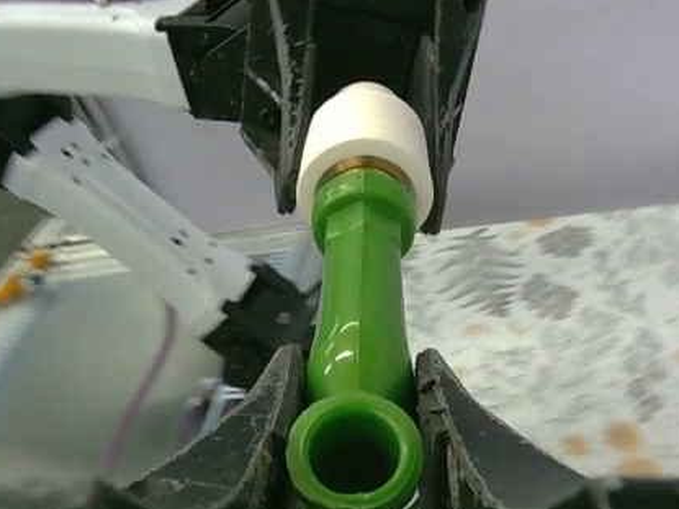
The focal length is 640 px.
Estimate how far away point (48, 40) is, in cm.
38.3
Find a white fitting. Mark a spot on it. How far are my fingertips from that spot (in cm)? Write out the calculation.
Where the fingertips would meet: at (362, 362), depth ≈ 14.9 cm
White fitting: at (365, 121), depth ≈ 17.1 cm
Forward = object depth − fingertip depth = 17.1 − 14.9 = 2.2 cm
Right of the fingertips ≈ 0.0 cm
Down from the fingertips ≈ -6.2 cm
Distance = √(forward² + right² + down²) = √(2.2² + 0.0² + (-6.2)²) = 6.6 cm
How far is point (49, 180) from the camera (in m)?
0.47
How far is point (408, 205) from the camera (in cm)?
16.3
